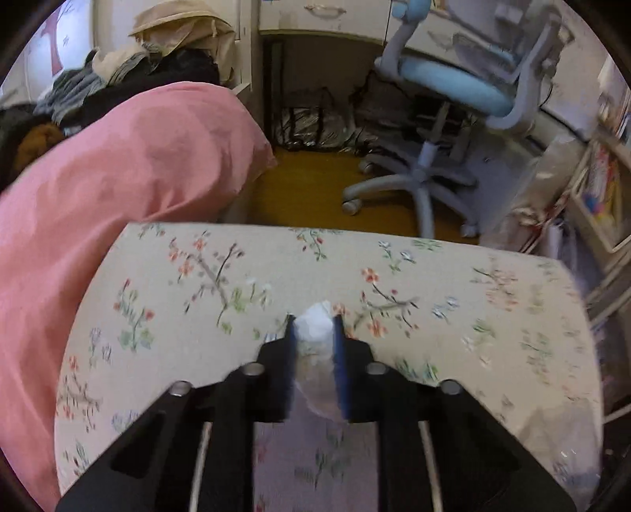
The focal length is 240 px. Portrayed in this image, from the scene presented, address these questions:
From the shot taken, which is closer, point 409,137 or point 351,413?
point 351,413

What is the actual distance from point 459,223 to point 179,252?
0.99m

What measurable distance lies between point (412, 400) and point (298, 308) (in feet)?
0.33

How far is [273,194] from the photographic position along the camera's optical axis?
2.908 feet

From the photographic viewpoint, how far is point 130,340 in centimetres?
12.4

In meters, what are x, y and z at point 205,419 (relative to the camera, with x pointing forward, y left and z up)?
(0.062, 0.036, -0.051)

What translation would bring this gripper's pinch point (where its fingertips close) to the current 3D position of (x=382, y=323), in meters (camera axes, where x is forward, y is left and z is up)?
(0.020, -0.044, -0.004)

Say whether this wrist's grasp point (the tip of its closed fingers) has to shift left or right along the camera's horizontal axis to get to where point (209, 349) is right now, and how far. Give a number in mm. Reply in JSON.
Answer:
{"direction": "left", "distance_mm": 64}

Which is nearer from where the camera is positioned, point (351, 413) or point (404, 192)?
point (351, 413)

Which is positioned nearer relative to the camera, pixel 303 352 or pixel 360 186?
pixel 303 352

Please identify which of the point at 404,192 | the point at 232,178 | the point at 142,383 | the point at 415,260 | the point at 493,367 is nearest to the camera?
the point at 142,383

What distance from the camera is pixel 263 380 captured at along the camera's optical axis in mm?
74

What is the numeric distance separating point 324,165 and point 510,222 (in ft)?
2.67

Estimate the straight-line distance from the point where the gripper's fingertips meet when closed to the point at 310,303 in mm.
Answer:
27

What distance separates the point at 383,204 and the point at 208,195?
2.479ft

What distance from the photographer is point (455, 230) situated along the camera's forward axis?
826 mm

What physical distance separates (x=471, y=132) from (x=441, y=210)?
398 mm

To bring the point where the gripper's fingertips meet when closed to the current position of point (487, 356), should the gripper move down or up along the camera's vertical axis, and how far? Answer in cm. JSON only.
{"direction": "down", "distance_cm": 3.3}

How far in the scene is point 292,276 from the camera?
166 millimetres

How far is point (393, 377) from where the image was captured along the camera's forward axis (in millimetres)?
72

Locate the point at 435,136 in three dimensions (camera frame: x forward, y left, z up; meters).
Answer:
(0.660, -0.407, 0.429)

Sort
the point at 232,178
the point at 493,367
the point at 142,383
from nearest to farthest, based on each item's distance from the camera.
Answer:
the point at 142,383, the point at 493,367, the point at 232,178

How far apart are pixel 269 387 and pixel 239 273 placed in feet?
0.34

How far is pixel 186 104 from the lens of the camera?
29.2 cm

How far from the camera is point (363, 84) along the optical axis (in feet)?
3.44

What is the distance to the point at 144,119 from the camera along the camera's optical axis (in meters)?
0.24

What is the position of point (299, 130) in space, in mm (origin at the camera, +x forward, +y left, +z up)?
(1048, 74, 648)
